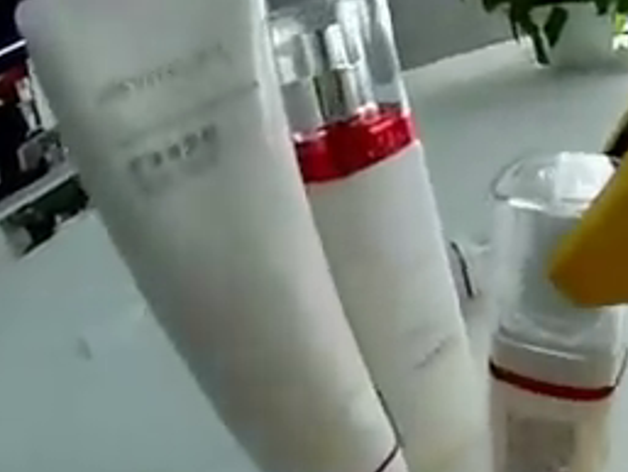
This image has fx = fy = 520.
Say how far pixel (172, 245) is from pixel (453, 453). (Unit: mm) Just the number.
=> 135
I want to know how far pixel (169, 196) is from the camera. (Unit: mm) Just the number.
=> 109
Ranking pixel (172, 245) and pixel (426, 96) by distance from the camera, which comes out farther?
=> pixel (426, 96)
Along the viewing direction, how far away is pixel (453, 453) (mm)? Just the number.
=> 181
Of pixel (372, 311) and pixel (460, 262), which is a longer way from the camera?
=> pixel (460, 262)
